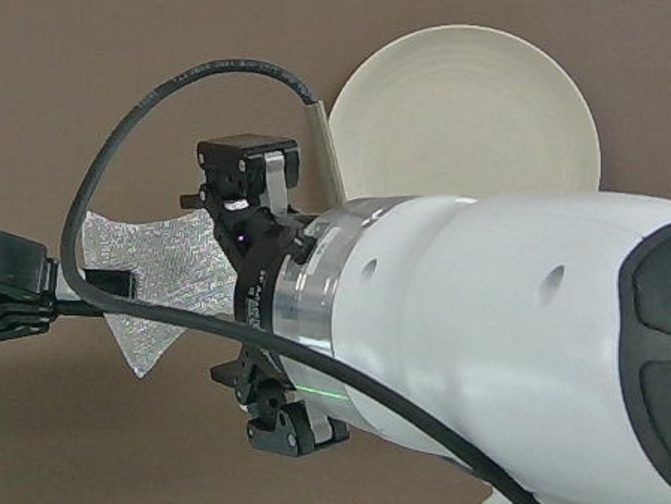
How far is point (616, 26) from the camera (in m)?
0.876
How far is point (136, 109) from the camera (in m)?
0.866
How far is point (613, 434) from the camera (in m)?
0.239
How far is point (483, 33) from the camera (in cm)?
85.2
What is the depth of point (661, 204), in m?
0.263
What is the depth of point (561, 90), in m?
0.846
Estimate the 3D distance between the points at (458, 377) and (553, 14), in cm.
65.6
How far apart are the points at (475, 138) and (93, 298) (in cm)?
41.8
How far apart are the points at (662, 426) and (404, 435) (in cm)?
11.8
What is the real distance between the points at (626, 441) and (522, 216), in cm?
6.9
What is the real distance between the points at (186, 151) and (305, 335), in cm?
51.7
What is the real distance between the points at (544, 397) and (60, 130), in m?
0.672
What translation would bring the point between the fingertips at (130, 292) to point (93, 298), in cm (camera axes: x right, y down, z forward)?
-1.8, 0.2, -1.2
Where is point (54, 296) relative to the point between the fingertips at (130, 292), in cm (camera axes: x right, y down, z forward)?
-3.6, 0.0, -1.9
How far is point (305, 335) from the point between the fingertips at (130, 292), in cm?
20.8
